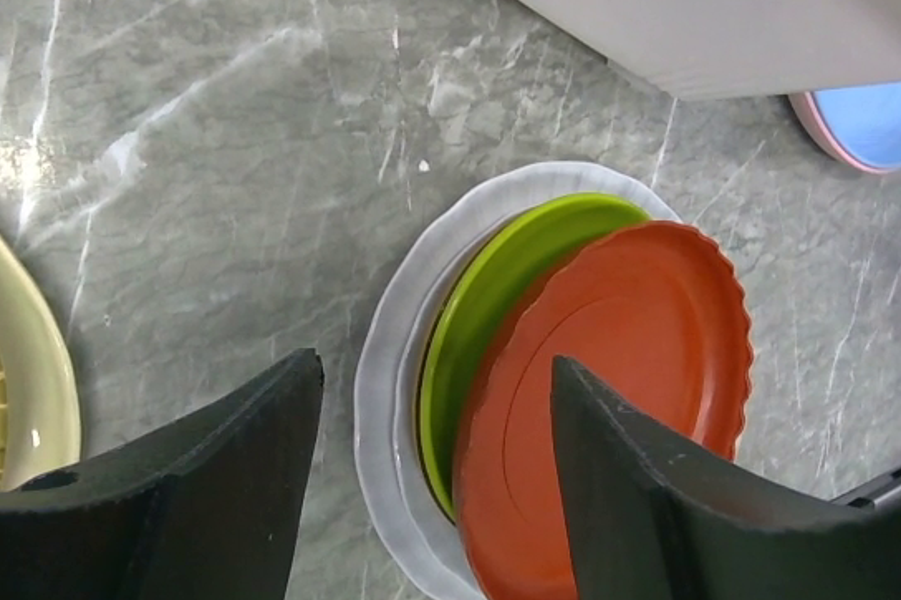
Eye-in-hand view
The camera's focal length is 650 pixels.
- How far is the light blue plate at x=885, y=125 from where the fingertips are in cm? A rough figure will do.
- Right now, the light blue plate at x=885, y=125 is 45 cm from the gripper tips.
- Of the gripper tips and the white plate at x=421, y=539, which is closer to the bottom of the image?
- The white plate at x=421, y=539 is closer to the bottom edge than the gripper tips.
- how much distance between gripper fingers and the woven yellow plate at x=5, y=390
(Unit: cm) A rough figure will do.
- From the end effector fingertips to the woven yellow plate at x=5, y=390 it is 14 cm.
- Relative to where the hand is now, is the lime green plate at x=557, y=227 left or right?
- Relative to the end effector, the lime green plate at x=557, y=227 falls on the right.
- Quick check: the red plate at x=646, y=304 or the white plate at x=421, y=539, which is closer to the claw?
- Out of the red plate at x=646, y=304 and the white plate at x=421, y=539, the TCP is closer to the white plate.
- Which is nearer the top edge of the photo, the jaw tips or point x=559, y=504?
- The jaw tips are closer to the top edge than point x=559, y=504.
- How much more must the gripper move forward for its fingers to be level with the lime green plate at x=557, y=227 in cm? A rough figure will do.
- Along where the gripper points, the separation between its tips and the lime green plate at x=557, y=227 is 10 cm.
